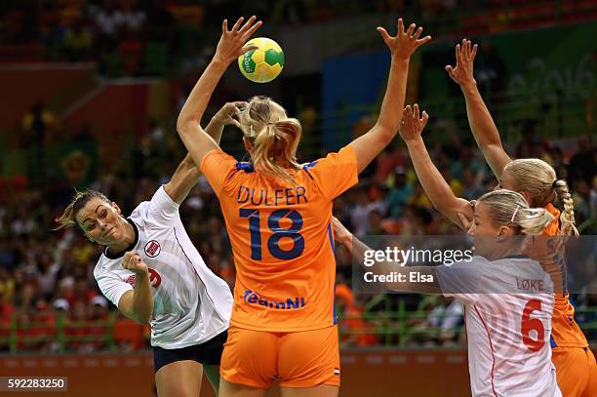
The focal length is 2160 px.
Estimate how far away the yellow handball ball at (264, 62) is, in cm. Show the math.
Endpoints: (237, 60), (284, 60)
Physical span ≈ 27.3 cm
Span in pixels = 284 − 237 = 47 px
Depth = focal length × physical span ÷ span in pixels = 2160 × 27.3 ÷ 47 = 1254.6 cm
